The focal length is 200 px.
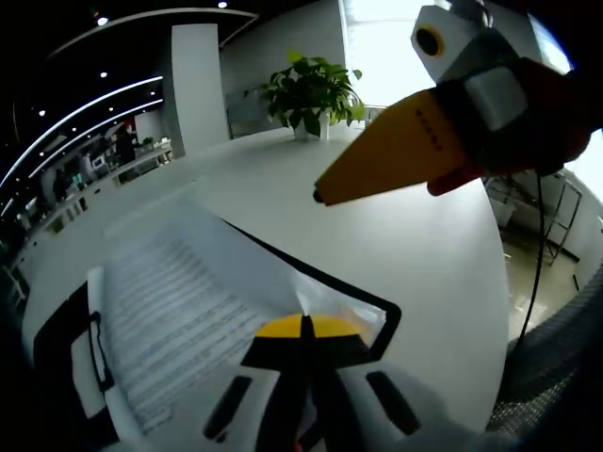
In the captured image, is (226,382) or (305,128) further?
(305,128)

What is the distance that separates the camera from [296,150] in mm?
559

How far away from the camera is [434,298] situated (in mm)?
125

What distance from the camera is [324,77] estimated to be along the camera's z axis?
541 mm

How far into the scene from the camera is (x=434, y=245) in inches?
6.89

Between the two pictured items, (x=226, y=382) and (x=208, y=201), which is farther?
(x=208, y=201)

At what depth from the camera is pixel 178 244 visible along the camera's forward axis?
0.651 feet

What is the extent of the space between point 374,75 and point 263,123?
1.851 m

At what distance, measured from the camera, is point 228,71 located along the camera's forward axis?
2.643 metres

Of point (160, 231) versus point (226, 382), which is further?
point (160, 231)

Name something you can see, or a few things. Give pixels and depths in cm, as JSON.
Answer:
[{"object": "potted plant", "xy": [310, 93], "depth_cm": 49.9}]

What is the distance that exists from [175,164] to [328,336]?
893mm

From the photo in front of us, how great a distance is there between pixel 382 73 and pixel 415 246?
2.327 metres

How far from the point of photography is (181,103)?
5.996ft

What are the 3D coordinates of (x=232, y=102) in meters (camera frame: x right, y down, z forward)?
(-1.287, -2.173, 2.834)

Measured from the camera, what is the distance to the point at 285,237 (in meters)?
0.208

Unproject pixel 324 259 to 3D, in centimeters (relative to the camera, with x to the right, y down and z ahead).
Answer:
(1.7, 3.0, 17.7)

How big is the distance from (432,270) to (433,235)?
56 millimetres
